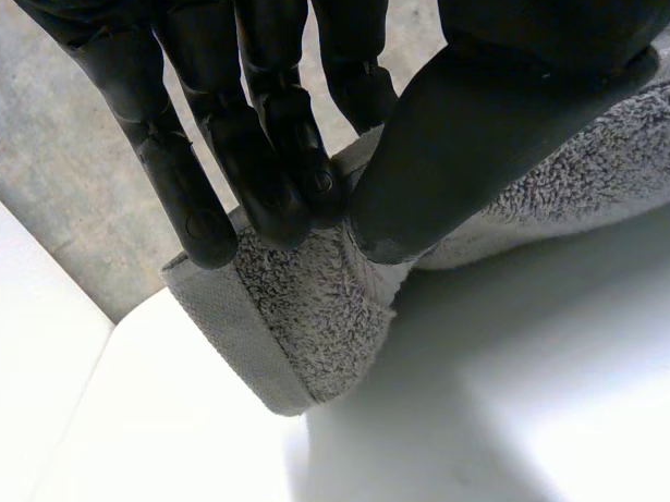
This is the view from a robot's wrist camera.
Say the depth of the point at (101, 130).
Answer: 23.5 in, roughly.
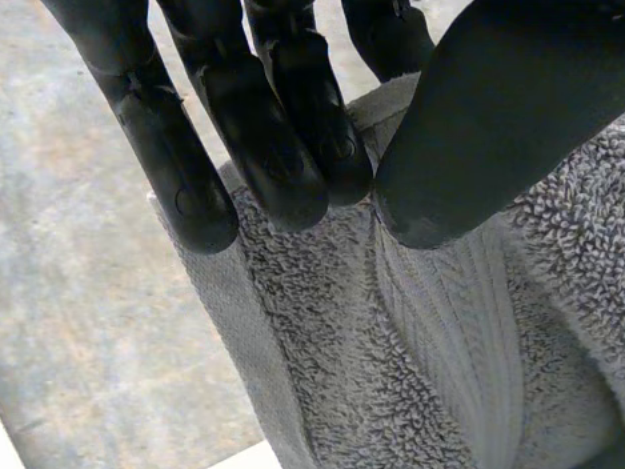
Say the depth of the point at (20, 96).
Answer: 24.2 in, roughly.
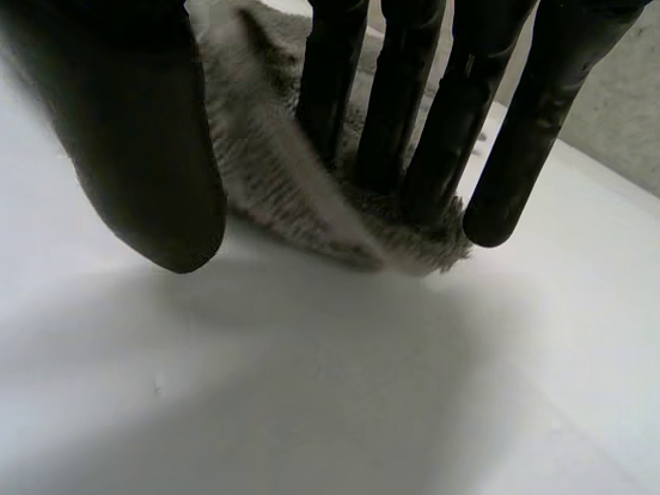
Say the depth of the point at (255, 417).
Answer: 4.0 in, roughly.
